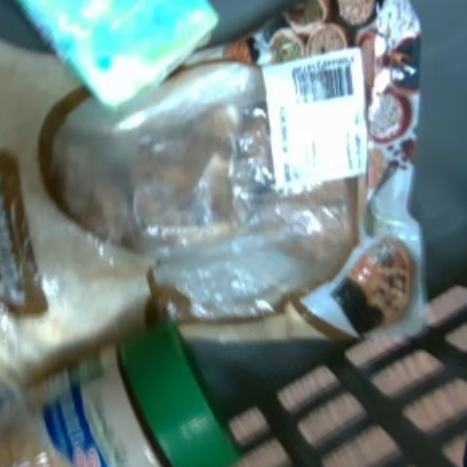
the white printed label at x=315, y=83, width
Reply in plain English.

Edge to edge, the white printed label at x=315, y=83 spans 3.7 centimeters.

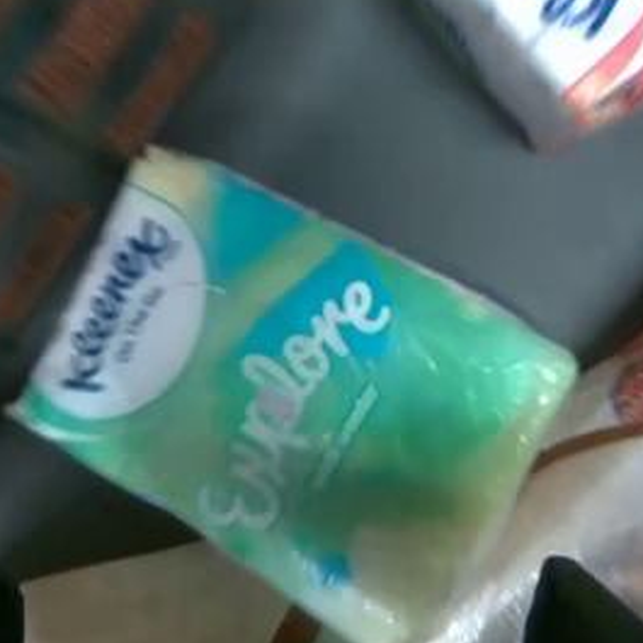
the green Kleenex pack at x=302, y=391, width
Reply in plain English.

Edge to edge, the green Kleenex pack at x=302, y=391 spans 5.2 centimeters.

